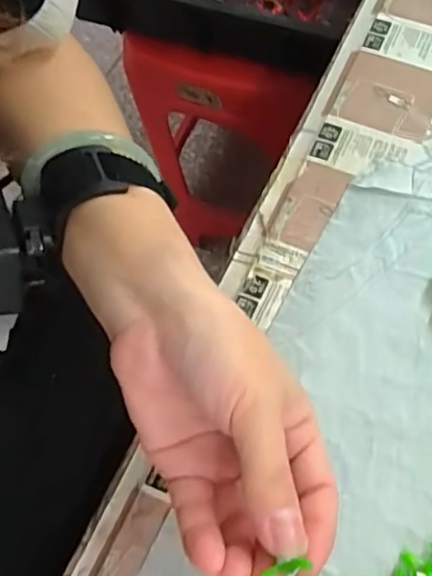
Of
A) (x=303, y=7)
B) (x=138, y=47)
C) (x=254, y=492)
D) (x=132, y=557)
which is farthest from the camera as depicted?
(x=138, y=47)

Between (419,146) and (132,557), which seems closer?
(132,557)

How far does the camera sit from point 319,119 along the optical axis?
1.127 feet

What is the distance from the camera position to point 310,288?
0.984 ft

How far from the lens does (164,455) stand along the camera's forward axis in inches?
8.92

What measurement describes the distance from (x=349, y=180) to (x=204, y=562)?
22.3 cm

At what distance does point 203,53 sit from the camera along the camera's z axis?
718 mm

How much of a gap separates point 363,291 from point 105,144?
6.04 inches

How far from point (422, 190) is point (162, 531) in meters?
0.234

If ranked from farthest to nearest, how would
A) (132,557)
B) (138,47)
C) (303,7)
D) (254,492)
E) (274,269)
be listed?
(138,47)
(303,7)
(274,269)
(132,557)
(254,492)

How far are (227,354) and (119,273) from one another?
62mm

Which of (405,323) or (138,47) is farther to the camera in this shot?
(138,47)

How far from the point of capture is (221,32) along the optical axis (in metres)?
0.662

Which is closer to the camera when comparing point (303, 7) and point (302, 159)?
point (302, 159)

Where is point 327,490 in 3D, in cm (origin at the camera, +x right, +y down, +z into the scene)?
(4.6, 8.0, 21.0)

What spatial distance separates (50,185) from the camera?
0.279m

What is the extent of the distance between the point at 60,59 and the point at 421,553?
30.8cm

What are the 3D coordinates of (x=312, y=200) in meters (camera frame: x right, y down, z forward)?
(0.060, -0.054, 0.321)

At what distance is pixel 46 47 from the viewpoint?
0.297m

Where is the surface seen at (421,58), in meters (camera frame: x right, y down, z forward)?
(0.140, -0.156, 0.341)

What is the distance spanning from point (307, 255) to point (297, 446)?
124 mm

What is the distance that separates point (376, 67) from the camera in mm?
347

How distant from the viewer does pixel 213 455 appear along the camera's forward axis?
228 millimetres
